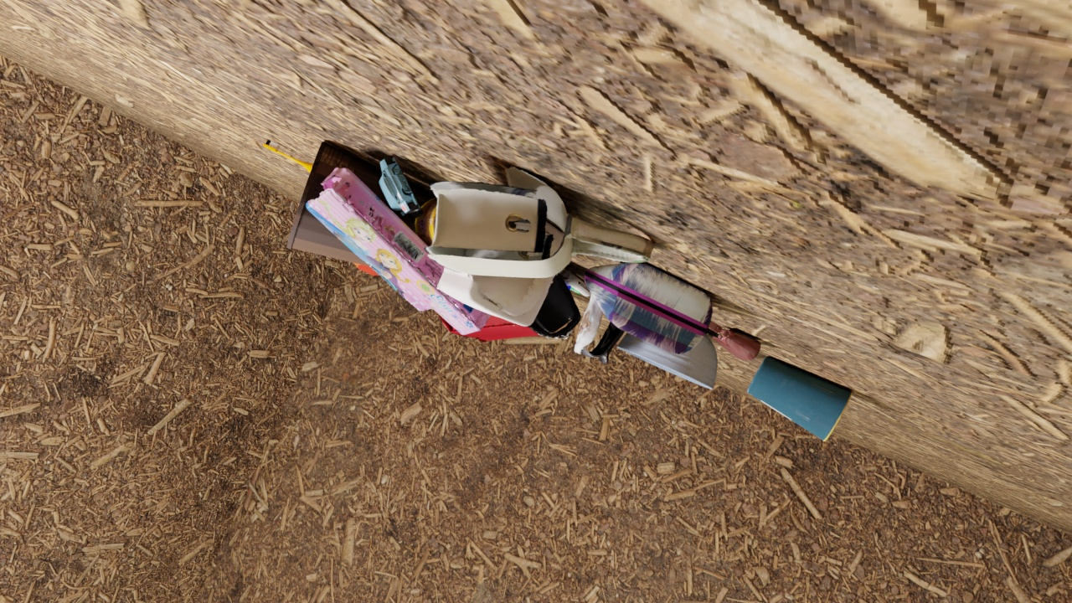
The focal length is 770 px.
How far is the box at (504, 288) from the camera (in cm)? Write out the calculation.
Edge pixels: (442, 264), (545, 300)
Real span ≈ 10.5 cm
Span in the image = sqrt((545 - 442)^2 + (300 - 264)^2) = 109 px
Distance from the camera = focal length * real span / span in the image = 770 * 10.5 / 109 = 74.2 cm
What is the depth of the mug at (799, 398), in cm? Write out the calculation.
Edge pixels: (756, 372), (840, 416)
Real span ≈ 13.2 cm
Span in the image = sqrt((840 - 756)^2 + (416 - 372)^2) = 95 px
Distance from the camera = focal length * real span / span in the image = 770 * 13.2 / 95 = 107.0 cm
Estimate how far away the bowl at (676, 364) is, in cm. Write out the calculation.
Edge pixels: (622, 337), (716, 376)
Real span ≈ 14.8 cm
Span in the image = sqrt((716 - 622)^2 + (376 - 337)^2) = 102 px
Distance from the camera = focal length * real span / span in the image = 770 * 14.8 / 102 = 111.7 cm
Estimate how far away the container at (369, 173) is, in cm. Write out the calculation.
Edge pixels: (315, 156), (433, 197)
Real span ≈ 15.1 cm
Span in the image = sqrt((433 - 315)^2 + (197 - 156)^2) = 125 px
Distance from the camera = focal length * real span / span in the image = 770 * 15.1 / 125 = 93.0 cm
